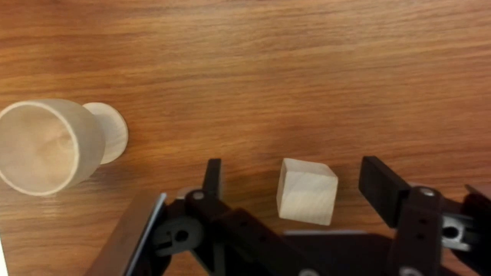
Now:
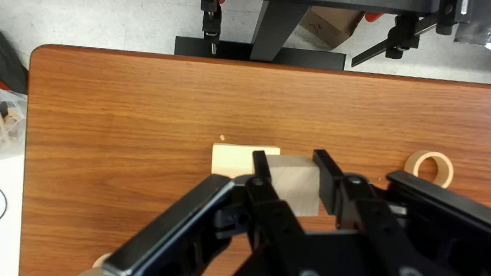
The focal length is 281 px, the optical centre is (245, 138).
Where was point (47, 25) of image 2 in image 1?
out of view
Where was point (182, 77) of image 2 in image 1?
out of view
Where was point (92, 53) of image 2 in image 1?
out of view
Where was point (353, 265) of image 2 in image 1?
on the gripper
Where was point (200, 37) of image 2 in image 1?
out of view
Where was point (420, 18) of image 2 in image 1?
out of view
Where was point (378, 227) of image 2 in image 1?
on the gripper
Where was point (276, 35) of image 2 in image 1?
out of view
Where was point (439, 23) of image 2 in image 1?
out of view
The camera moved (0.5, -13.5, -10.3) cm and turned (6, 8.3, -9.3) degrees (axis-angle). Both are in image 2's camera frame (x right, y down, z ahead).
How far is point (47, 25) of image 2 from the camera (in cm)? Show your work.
Match in image 1: out of view, so can't triangulate
Depth ~ 95.2 cm
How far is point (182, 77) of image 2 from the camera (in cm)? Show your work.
Match in image 1: out of view, so can't triangulate
Depth ~ 28.1 cm
